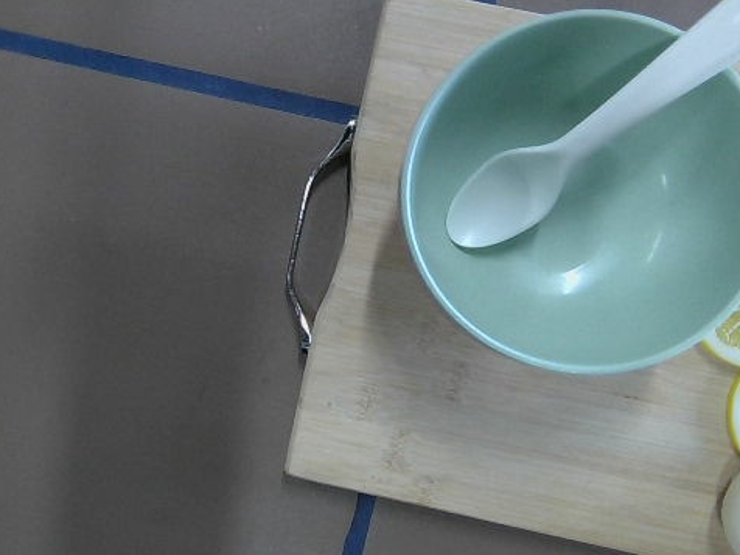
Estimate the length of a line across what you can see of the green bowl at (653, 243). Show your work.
True span ~ 13.7 cm
Opposite edges: (444, 84), (737, 304)
Span in the image = sqrt((737 - 444)**2 + (304 - 84)**2) = 366 px
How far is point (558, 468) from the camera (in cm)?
34.6
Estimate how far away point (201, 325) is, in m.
0.360
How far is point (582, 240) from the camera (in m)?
0.323
